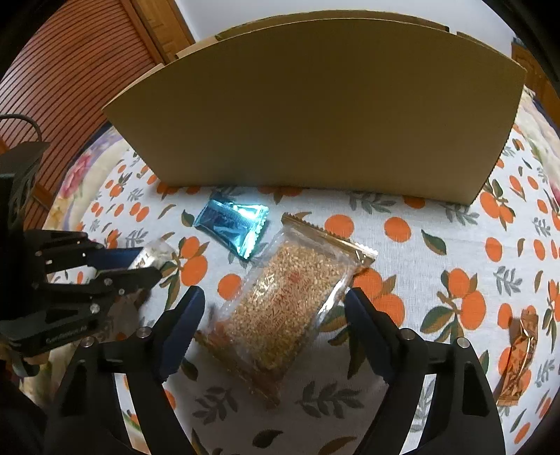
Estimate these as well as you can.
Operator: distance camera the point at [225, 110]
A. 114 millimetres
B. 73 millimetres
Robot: A. 114 millimetres
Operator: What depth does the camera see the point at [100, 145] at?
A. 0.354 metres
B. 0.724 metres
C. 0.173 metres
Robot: A. 0.354 metres
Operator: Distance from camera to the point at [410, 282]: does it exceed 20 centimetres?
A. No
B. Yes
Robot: A. No
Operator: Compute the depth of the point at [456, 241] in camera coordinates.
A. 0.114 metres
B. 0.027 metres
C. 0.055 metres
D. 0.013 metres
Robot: A. 0.114 metres
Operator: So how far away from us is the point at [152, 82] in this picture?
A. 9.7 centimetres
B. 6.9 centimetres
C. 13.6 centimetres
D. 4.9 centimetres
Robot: A. 9.7 centimetres
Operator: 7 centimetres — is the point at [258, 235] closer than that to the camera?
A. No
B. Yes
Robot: A. No
